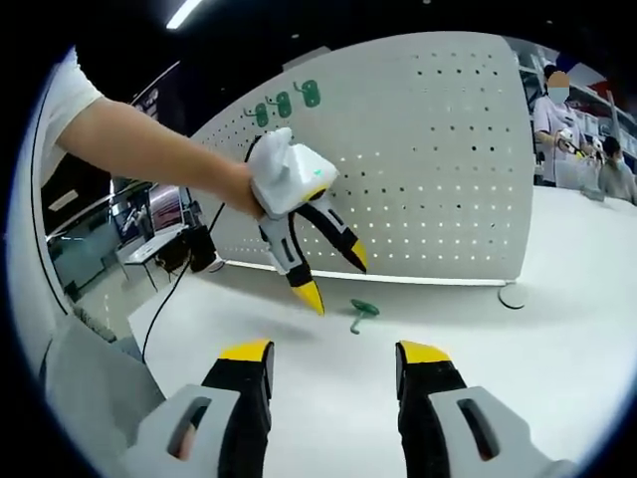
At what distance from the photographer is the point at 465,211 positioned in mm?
238

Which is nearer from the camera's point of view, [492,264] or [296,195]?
[296,195]

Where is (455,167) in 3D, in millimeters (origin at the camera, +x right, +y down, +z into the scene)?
(157, -98, 219)

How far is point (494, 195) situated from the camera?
20.8cm

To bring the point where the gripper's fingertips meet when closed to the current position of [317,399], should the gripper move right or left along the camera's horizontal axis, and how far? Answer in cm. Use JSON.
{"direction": "left", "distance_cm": 2.6}

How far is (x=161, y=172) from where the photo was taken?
0.560ft

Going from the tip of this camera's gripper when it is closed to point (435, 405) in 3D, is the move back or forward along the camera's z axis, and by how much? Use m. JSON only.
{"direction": "back", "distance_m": 0.083}

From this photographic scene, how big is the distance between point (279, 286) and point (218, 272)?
24.6cm

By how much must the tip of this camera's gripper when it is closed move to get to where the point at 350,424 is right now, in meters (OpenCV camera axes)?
(0.008, 0.116, 0.018)

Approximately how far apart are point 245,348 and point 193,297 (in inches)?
17.78

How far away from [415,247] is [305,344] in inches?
8.23

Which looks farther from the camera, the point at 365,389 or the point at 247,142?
the point at 247,142

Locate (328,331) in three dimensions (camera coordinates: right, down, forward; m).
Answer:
(-0.002, 0.118, 0.273)

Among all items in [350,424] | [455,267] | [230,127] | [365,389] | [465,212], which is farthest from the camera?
[230,127]

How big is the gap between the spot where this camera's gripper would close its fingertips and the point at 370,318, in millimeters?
164

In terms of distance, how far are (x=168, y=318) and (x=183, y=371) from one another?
20.2 centimetres

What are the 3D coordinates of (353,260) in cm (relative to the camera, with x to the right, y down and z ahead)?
(3.2, 2.1, 28.8)

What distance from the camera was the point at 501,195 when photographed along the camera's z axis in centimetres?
20.3

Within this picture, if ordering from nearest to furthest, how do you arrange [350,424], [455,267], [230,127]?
1. [350,424]
2. [455,267]
3. [230,127]

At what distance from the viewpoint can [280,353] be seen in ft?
0.820

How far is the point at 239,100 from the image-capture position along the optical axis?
0.298 m

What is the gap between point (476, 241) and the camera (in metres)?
0.247

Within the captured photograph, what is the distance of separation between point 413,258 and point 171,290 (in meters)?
0.614

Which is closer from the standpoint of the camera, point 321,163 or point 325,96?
point 321,163

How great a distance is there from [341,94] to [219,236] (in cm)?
46.8

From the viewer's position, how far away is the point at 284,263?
227 mm

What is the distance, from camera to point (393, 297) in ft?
1.004
